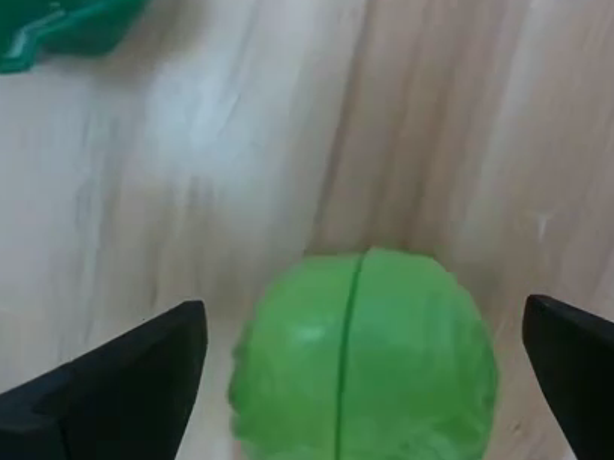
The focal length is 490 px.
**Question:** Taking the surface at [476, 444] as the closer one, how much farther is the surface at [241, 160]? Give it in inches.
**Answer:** Roughly 0.8 inches

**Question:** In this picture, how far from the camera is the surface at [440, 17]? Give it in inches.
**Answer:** Roughly 4.0 inches

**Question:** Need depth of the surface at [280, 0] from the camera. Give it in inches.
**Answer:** Roughly 4.0 inches

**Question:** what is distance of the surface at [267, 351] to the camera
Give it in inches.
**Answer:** Roughly 3.5 inches

